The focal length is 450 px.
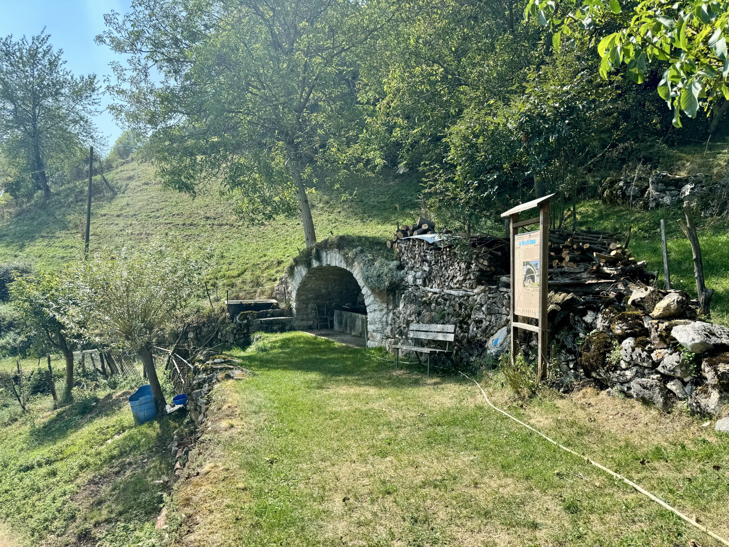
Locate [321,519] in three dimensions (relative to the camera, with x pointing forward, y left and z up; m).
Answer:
(3.90, 0.37, -2.12)

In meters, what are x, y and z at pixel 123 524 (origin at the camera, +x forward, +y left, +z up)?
(6.18, 3.28, -3.42)

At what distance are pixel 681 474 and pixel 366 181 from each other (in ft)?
78.6

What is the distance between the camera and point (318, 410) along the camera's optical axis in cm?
705

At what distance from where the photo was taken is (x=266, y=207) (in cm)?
1684

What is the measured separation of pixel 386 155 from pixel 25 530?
2317cm

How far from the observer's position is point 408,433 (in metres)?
5.62

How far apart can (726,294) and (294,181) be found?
13.7m

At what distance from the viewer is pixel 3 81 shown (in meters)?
32.2

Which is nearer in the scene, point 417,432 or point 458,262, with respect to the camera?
point 417,432

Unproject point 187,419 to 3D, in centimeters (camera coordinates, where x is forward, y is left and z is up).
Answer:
(951, 371, -305)

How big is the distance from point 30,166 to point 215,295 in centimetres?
2803

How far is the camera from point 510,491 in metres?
3.93

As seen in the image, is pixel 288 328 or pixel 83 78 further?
pixel 83 78

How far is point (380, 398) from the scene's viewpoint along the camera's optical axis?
7438 millimetres

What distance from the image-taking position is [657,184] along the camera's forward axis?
36.8 feet

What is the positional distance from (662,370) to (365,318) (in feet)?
32.9

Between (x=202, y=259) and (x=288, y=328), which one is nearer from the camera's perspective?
(x=202, y=259)

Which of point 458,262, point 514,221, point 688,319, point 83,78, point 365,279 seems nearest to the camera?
point 688,319

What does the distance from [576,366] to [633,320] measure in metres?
0.97

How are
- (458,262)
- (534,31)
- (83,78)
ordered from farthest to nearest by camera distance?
(83,78) → (534,31) → (458,262)

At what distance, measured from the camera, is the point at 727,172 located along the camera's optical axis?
34.2 feet

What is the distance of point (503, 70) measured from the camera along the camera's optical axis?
1267 cm
